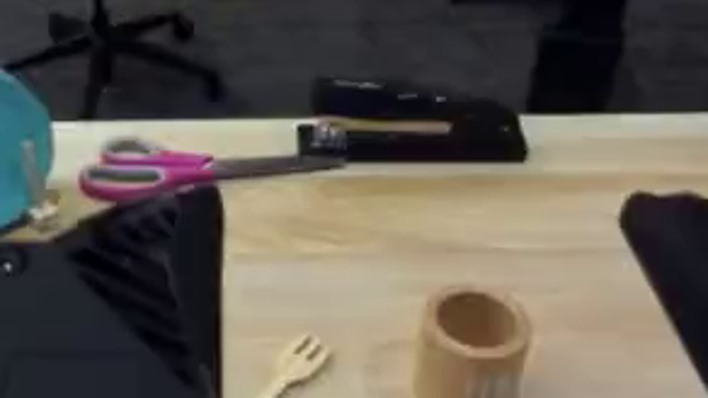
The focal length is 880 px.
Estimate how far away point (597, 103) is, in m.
1.68
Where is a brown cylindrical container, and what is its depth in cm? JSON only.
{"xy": [488, 350], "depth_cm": 47.0}
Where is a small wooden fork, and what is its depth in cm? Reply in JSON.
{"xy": [306, 357], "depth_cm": 54.0}
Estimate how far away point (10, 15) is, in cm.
295.0
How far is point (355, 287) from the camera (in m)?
0.59
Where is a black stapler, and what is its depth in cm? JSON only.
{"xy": [386, 120], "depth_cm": 70.0}
